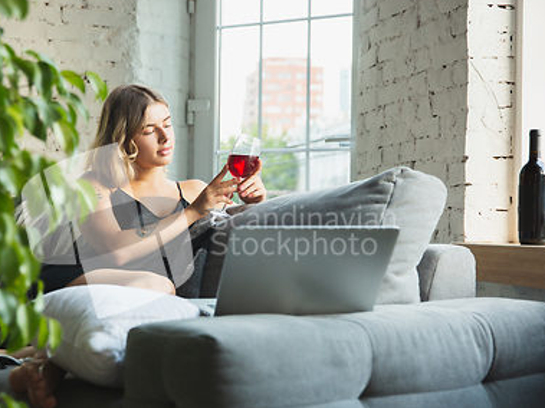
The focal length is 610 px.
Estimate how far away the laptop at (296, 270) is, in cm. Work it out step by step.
Endpoints: (220, 270), (386, 270)
Physical span ≈ 27.9 cm
Span in pixels = 386 - 220 = 166 px
Distance = focal length · physical span / span in pixels = 610 · 27.9 / 166 = 102.5 cm
